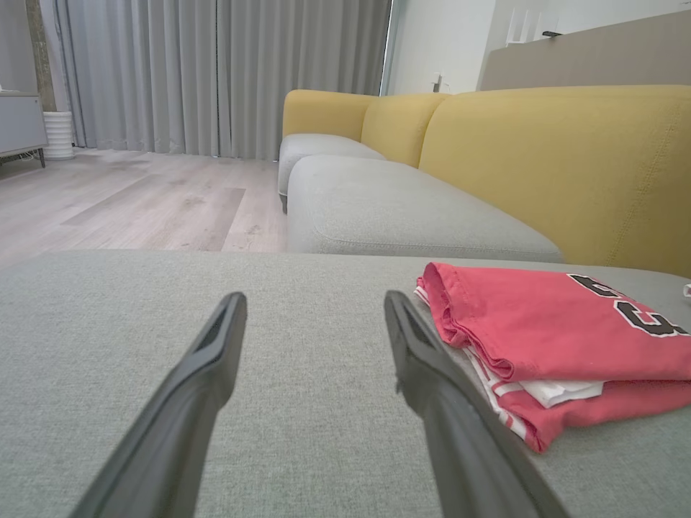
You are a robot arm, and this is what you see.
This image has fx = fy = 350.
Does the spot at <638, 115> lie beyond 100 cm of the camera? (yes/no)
No.

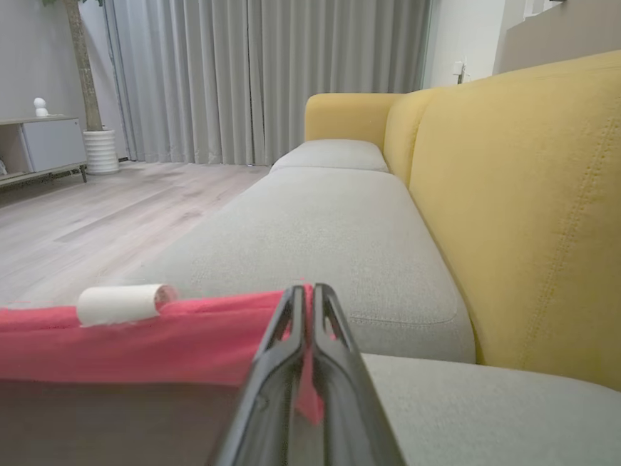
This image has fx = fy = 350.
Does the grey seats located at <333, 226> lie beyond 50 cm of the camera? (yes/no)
Yes.

